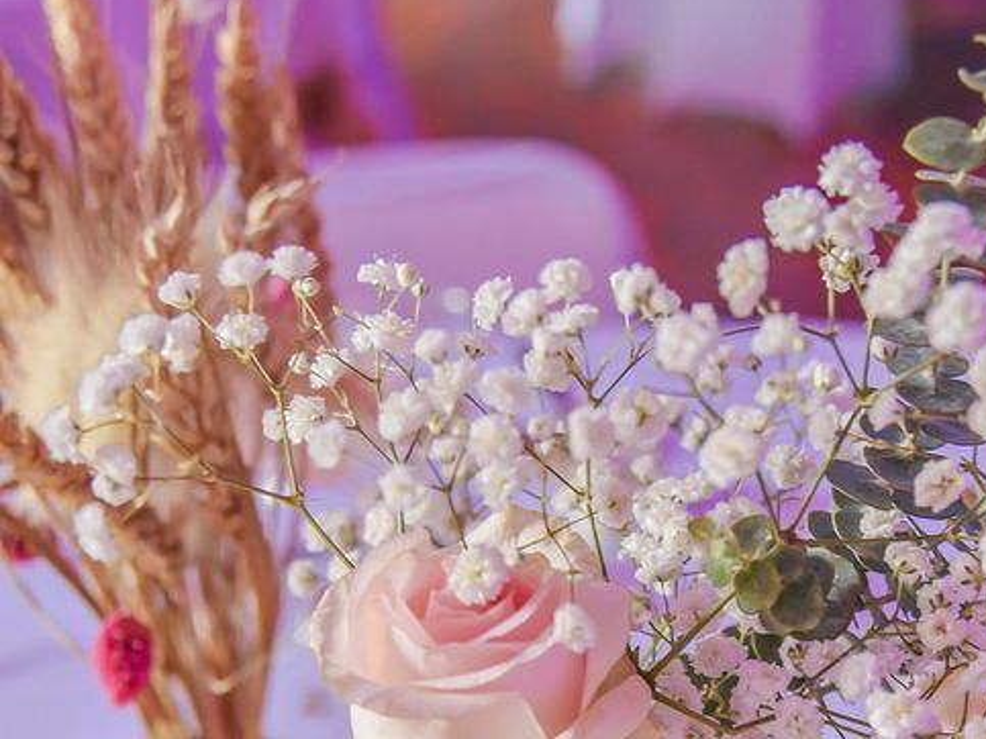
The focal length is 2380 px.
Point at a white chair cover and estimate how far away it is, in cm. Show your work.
Pixel: (470, 211)
Edge pixels: (319, 203), (633, 215)
Size in the image = √((633 - 319)² + (215 - 203)²) = 314 px
True size ≈ 38.5 cm
Distance = focal length × true size / size in the image = 2380 × 38.5 / 314 = 291.8 cm
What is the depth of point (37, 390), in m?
1.68
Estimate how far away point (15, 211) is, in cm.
166.1
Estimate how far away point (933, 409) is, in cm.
138.1
